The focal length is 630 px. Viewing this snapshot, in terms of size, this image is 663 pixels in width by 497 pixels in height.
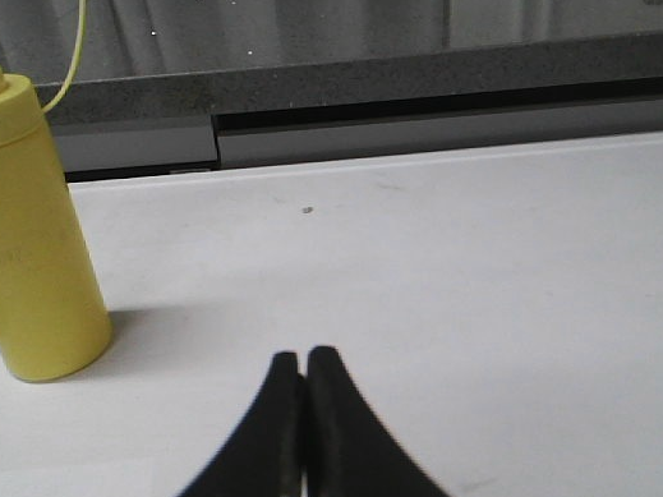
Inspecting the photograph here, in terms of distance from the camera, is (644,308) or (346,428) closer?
(346,428)

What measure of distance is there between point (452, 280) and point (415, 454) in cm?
14.4

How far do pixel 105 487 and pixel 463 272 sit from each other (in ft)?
0.831

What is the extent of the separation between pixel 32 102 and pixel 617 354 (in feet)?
1.093

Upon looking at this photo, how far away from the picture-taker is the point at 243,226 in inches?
19.78

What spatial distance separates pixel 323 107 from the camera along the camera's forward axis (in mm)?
595

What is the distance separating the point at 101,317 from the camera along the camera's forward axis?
1.226ft

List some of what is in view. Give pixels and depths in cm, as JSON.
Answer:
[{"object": "seasoning", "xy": [14, 240], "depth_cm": 31.1}]

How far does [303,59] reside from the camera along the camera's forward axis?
21.65 inches

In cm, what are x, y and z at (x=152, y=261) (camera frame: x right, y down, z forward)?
(-13.4, 1.0, 46.7)

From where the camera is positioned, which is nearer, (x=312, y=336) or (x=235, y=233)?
(x=312, y=336)

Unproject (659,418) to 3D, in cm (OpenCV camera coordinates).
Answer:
(15.9, 8.2, 31.8)

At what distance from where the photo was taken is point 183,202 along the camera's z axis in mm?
543

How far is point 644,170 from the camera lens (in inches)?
21.01

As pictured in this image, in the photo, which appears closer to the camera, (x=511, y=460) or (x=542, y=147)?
(x=511, y=460)

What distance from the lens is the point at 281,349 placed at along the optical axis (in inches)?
14.81

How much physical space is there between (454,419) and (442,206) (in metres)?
0.221

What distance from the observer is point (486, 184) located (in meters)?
0.533
